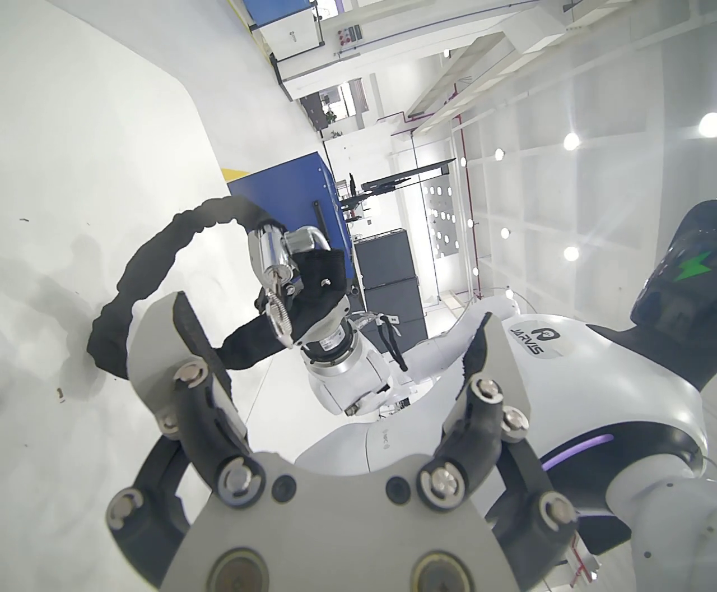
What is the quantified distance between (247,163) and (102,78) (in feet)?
8.506

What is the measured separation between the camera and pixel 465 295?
7257mm

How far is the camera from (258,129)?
3185 millimetres

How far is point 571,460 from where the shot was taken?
293 mm

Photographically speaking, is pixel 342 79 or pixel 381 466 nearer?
pixel 381 466

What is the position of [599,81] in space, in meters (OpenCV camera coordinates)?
(3.665, -3.122, 3.380)

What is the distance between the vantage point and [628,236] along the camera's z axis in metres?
3.608

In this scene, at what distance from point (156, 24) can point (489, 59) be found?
5.988 metres

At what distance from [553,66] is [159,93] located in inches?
245.69

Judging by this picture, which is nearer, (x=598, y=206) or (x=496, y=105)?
(x=598, y=206)

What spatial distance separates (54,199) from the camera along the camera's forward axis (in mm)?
230

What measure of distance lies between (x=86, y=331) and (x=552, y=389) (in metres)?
0.512

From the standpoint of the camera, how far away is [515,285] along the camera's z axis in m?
6.139

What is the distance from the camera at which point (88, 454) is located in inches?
8.09

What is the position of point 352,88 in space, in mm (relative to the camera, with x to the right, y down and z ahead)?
(222, -5110, 6280)

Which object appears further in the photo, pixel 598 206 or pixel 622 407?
pixel 598 206

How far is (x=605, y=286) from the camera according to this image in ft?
13.591

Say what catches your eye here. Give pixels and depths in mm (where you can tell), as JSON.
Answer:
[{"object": "key", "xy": [276, 315]}, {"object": "cable lock", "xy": [267, 254]}, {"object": "white worktop", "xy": [84, 169], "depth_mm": 268}]
